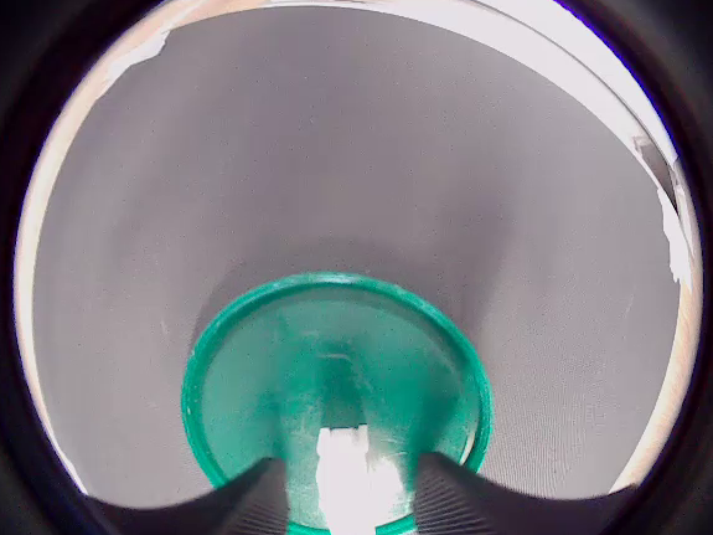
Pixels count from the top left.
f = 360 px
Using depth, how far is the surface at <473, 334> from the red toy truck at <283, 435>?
Not visible
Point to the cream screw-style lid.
Can't see any cream screw-style lid
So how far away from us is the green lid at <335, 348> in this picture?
8.1 cm
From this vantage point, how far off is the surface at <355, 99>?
9.1 cm
